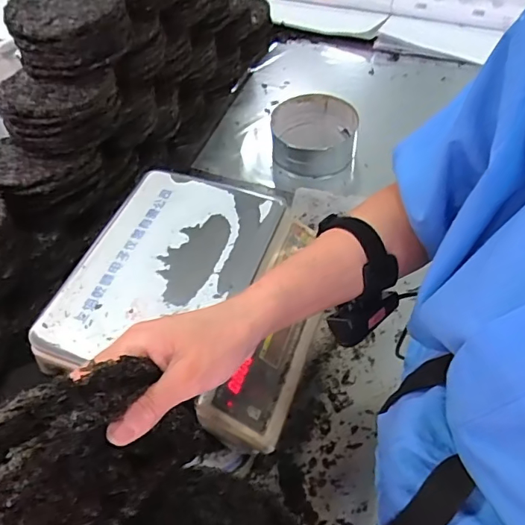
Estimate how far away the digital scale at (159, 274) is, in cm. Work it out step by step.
Endpoints: (34, 320), (286, 418)
Real size ≈ 37.4 cm
Size in the image = √((286 - 34)² + (418 - 320)²) = 270 px
Focal length ≈ 480 px
Depth = focal length × real size / size in the image = 480 × 37.4 / 270 = 66.5 cm
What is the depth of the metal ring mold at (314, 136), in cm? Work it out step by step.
Endpoints: (270, 126), (358, 126)
Real size ≈ 21.3 cm
Size in the image = 358 - 270 = 88 px
Depth = focal length × real size / size in the image = 480 × 21.3 / 88 = 116.2 cm
